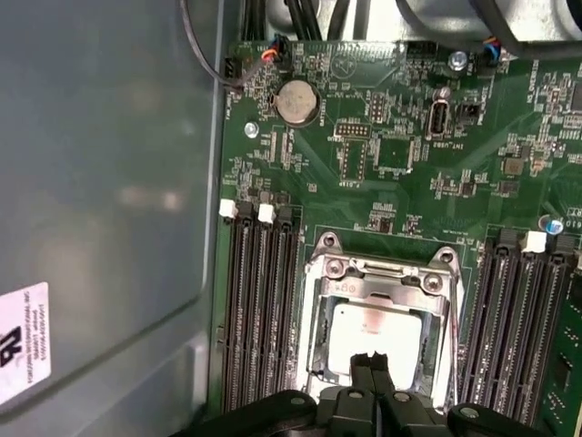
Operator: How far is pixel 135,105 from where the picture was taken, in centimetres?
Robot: 13.0 centimetres
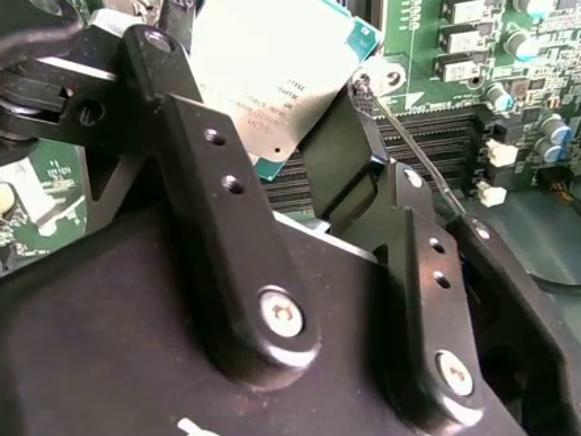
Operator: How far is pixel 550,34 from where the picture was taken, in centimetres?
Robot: 19.5 centimetres
